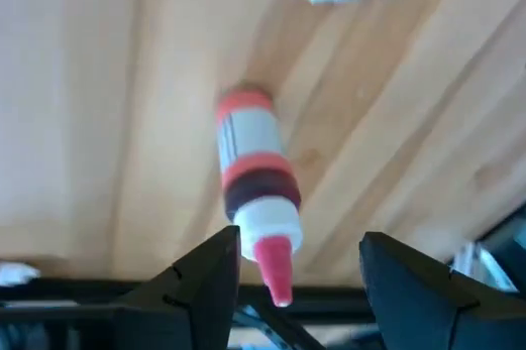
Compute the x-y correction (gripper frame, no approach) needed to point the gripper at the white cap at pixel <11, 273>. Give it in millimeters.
left by 224 mm, then down by 103 mm

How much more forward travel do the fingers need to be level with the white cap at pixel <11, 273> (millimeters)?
126 mm

